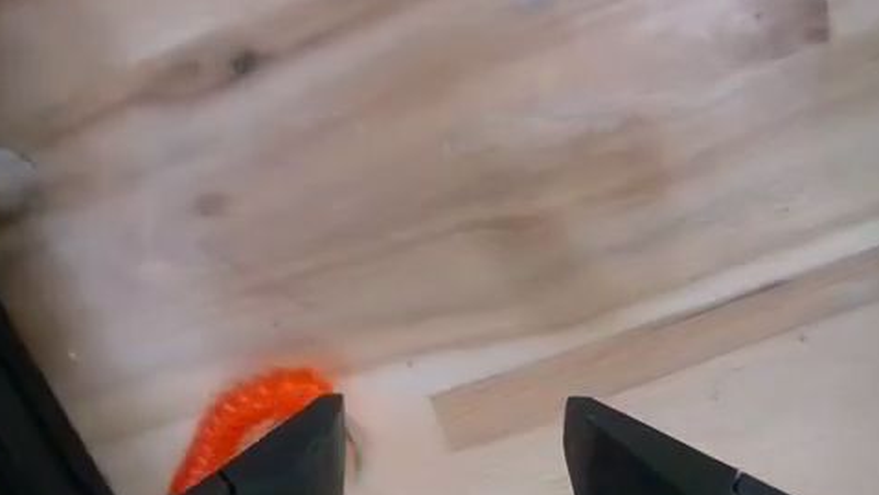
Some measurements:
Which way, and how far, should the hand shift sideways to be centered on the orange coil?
3.7 centimetres to the left.
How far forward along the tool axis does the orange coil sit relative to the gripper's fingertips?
Approximately 2.2 centimetres.
